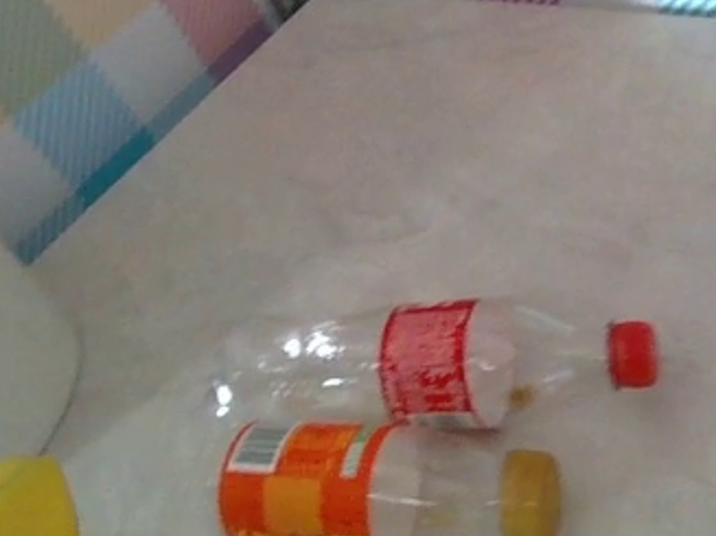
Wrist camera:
Someone directly in front of the camera, looking back at it, wants to face the red cap located at [631, 335]. Should they turn left or right? Answer: left
Swinging the camera to the right, is the red cap located at [631, 335] lost from view earlier or later than the middle of the current shot? Answer: later
Suppose another picture is butted against this photo's right edge. Is the yellow cap located at [528, 471] nearer that shared border than the opposite edge? Answer: yes
